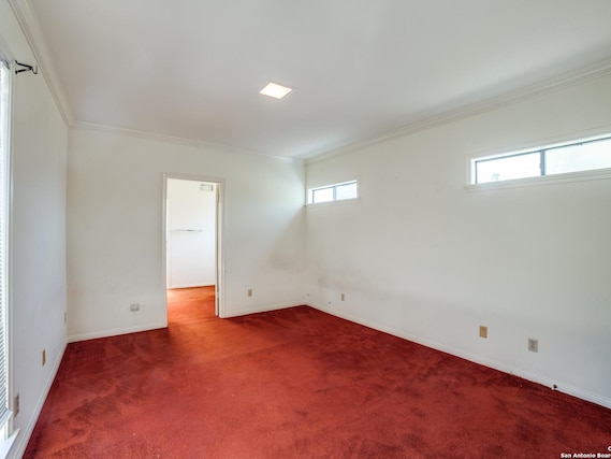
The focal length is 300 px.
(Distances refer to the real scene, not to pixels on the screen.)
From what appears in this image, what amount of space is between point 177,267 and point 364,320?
181 inches

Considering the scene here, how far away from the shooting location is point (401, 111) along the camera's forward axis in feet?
10.3

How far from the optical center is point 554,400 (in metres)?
2.30

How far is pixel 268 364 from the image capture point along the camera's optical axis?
2942mm

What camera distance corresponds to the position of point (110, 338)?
3.62m

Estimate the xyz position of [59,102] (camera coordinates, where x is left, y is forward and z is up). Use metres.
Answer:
(2.25, 2.78, 1.16)

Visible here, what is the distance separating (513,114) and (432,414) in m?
2.62

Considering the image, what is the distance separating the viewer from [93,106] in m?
3.06

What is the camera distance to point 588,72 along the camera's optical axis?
7.38 feet

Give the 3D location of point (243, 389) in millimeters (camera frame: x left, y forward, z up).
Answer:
(513, 2489, -1322)

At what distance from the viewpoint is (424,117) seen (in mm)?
3280

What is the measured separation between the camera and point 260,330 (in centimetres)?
392

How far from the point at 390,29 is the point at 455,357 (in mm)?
3009

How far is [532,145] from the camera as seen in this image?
2.57 meters

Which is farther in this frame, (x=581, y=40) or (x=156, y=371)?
(x=156, y=371)

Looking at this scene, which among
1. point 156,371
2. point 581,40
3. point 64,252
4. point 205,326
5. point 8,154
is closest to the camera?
point 8,154

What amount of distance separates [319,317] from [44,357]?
3.13 m

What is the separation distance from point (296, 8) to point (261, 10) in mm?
205

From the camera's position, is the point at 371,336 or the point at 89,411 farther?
the point at 371,336

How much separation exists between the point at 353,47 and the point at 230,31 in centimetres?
82

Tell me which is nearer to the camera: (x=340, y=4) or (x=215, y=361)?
(x=340, y=4)

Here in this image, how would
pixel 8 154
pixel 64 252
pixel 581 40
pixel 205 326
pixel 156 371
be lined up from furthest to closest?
1. pixel 205 326
2. pixel 64 252
3. pixel 156 371
4. pixel 581 40
5. pixel 8 154

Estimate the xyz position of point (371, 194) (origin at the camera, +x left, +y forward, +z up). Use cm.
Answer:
(-89, 407, 48)
